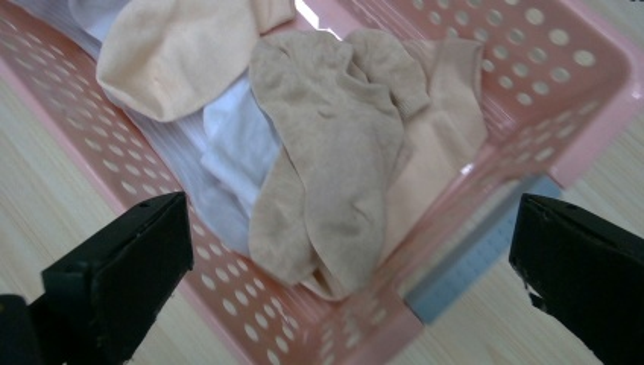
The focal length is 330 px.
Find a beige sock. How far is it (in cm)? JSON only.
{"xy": [336, 88], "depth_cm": 22.0}
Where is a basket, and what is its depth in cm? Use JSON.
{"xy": [564, 93], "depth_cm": 17.4}
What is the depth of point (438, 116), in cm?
21.3
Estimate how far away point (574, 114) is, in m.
0.16
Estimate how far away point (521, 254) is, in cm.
8.4
